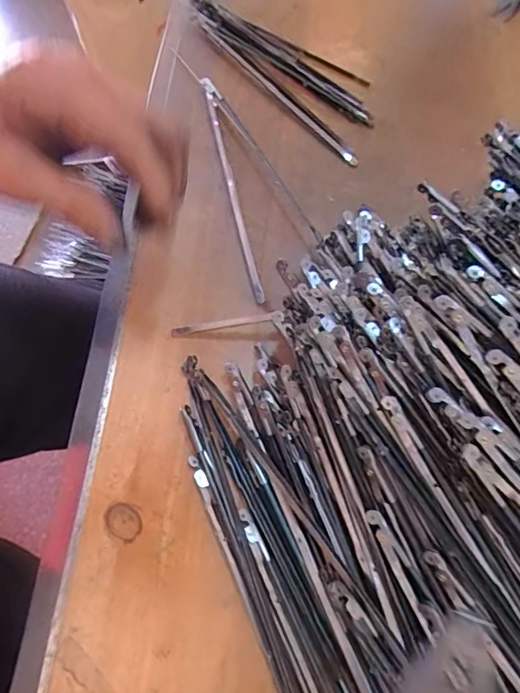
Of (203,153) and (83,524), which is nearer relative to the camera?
(83,524)

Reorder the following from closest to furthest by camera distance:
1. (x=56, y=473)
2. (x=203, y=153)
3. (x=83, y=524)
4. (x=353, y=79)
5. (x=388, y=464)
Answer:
1. (x=388, y=464)
2. (x=83, y=524)
3. (x=203, y=153)
4. (x=353, y=79)
5. (x=56, y=473)

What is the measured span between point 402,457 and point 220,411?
0.099m

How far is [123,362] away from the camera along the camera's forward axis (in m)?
0.283

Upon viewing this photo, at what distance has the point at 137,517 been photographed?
24.7 cm

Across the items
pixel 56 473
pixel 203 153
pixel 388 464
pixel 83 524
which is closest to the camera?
pixel 388 464

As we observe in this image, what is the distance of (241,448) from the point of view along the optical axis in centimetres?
25.3

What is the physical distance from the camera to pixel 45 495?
83.8 cm

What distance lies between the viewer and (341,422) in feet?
0.760

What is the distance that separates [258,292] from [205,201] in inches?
3.30

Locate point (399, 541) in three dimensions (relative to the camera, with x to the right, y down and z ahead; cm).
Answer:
(6.3, 8.9, 21.5)

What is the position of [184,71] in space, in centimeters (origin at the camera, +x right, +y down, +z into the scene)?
(-6.1, -22.1, 37.8)

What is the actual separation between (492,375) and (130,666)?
0.705ft

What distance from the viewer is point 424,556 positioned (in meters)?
0.212

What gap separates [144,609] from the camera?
0.231 m

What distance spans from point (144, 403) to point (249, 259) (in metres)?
0.112

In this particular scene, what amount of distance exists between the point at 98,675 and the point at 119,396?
13.6 cm

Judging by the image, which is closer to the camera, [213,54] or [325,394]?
[325,394]

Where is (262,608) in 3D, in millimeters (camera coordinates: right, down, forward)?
(1, 127, 229)

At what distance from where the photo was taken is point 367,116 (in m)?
0.363

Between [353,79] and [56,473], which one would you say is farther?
[56,473]

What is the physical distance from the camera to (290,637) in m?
0.223

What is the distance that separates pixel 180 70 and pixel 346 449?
13.01 inches
